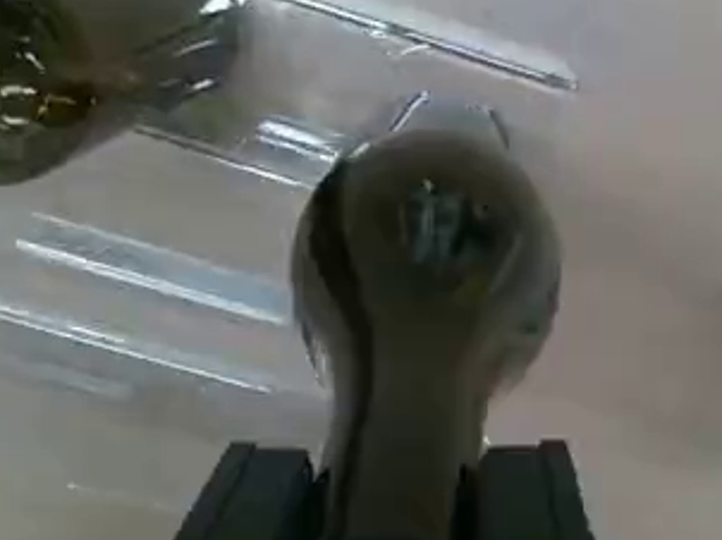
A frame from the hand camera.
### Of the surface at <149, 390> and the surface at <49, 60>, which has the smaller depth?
The surface at <49, 60>.

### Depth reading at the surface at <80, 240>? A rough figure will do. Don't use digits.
Fifty-seven centimetres.

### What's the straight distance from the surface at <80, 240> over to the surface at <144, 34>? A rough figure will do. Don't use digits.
Twenty-three centimetres.

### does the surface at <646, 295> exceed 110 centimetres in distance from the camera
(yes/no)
No.

